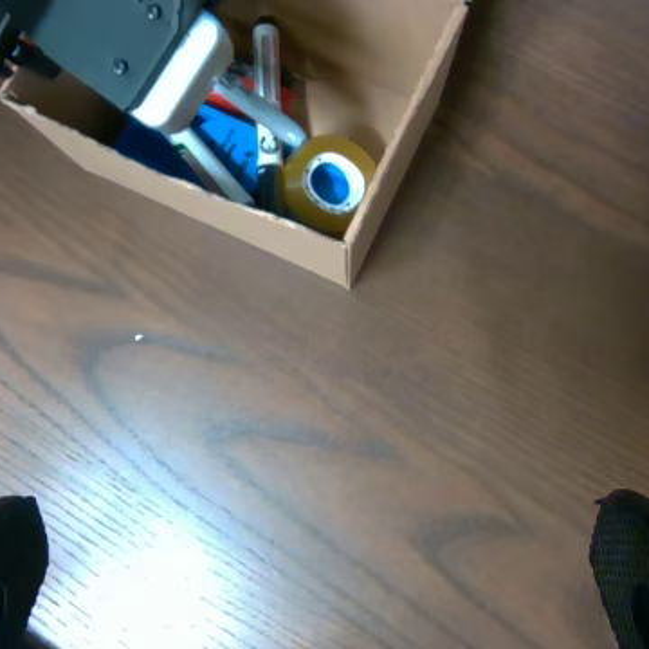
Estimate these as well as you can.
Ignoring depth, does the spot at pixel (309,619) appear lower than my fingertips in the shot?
Yes.

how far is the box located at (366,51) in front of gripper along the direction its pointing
Roughly 31.4 cm ahead of the tips.

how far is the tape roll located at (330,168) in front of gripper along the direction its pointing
Roughly 27.0 cm ahead of the tips.

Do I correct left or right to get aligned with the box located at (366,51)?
Right, I think.

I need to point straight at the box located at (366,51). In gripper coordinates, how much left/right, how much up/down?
Move 3.1 cm to the right and 7.4 cm up.

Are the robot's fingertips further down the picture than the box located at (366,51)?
Yes.

